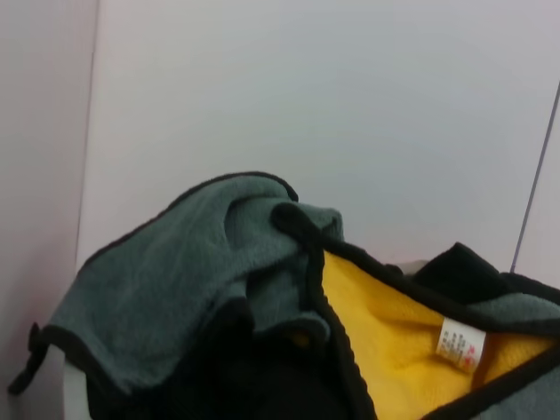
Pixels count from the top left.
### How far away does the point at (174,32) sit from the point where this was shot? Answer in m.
0.468 meters.

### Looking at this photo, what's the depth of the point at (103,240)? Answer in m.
0.497 meters.

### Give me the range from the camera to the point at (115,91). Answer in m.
0.471 meters.

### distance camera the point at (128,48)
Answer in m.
0.465 meters.

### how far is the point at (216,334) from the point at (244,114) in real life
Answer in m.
0.281 meters.

